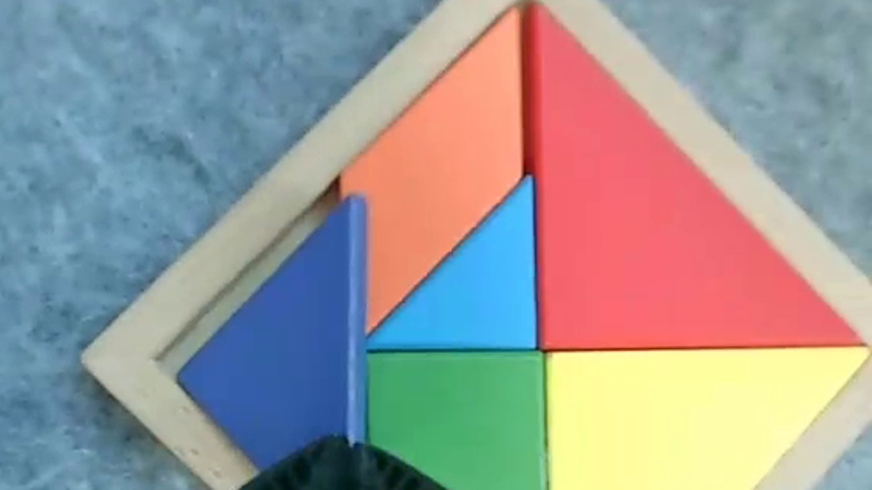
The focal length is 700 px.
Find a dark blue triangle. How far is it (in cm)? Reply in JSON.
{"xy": [279, 379], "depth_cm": 12.2}
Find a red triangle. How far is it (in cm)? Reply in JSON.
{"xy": [650, 263], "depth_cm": 13.8}
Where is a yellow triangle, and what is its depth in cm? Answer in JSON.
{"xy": [664, 438], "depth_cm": 13.7}
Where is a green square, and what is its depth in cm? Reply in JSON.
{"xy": [461, 415], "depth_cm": 13.2}
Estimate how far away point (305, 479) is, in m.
0.110
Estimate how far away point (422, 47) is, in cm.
13.5
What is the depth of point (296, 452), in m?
0.112
